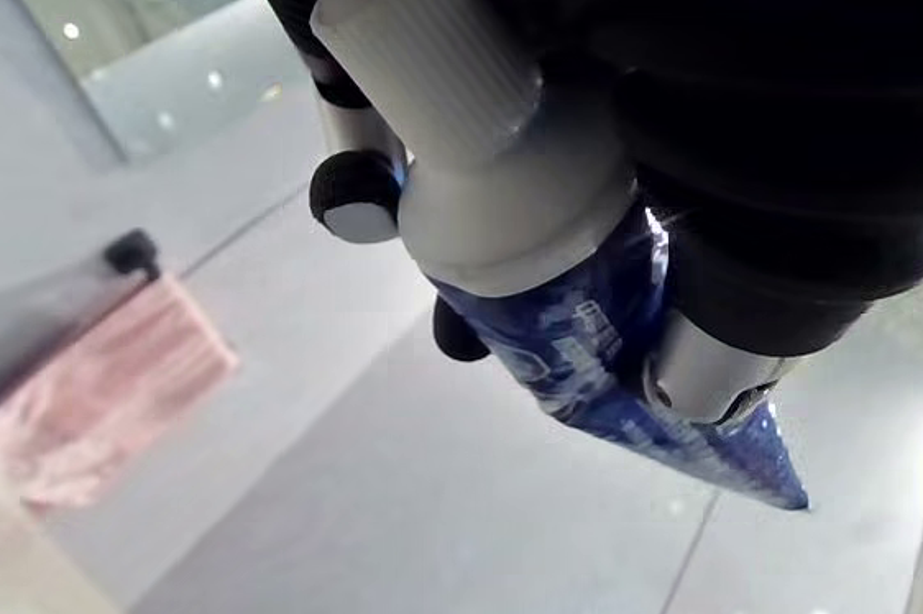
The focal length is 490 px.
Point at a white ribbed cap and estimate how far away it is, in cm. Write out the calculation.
Position in the image: (403, 15)
Edge pixels: (370, 98), (487, 3)
Size in the image = √((487 − 370)² + (98 − 3)²) = 151 px
Physical size ≈ 2.0 cm
Depth = focal length × physical size ÷ size in the image = 490 × 2.0 ÷ 151 = 6.5 cm
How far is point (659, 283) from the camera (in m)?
0.090
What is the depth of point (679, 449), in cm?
13.3
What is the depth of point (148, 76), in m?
0.565
